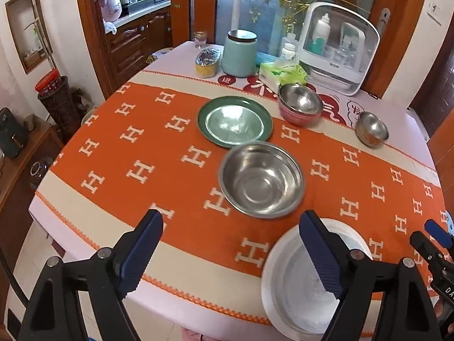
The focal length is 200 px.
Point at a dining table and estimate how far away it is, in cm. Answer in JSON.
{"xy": [77, 199], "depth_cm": 32.7}
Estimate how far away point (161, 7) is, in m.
1.386
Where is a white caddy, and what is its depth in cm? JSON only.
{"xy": [339, 45], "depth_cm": 52.0}
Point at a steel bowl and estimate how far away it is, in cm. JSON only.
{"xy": [261, 179], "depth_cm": 38.8}
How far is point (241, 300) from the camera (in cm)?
25.8
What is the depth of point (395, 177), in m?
0.420
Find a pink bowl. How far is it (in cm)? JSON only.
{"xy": [299, 117], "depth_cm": 44.4}
